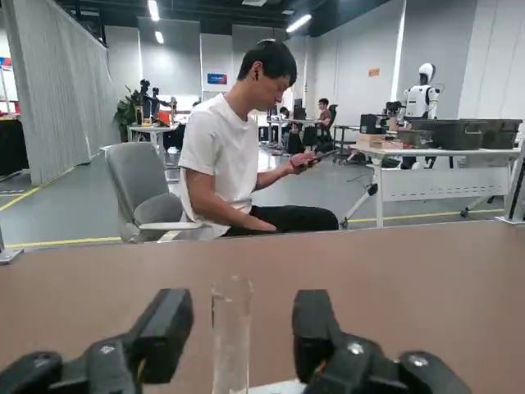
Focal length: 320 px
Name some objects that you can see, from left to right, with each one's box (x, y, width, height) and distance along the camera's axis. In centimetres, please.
- gray curtain: [2, 0, 117, 185], 473.6 cm
- green potted plant: [115, 86, 26, 56], 627.2 cm
- gray curtain: [138, 17, 64, 79], 595.8 cm
- white table: [341, 144, 179, 83], 259.1 cm
- cardboard box: [356, 133, 30, 14], 253.0 cm
- cardboard box: [372, 140, 32, 9], 233.6 cm
- black storage bin: [397, 129, 39, 20], 238.5 cm
- white humanoid robot: [400, 63, 41, 57], 352.7 cm
- black storage bin: [410, 119, 77, 31], 242.7 cm
- black storage bin: [482, 119, 41, 30], 250.9 cm

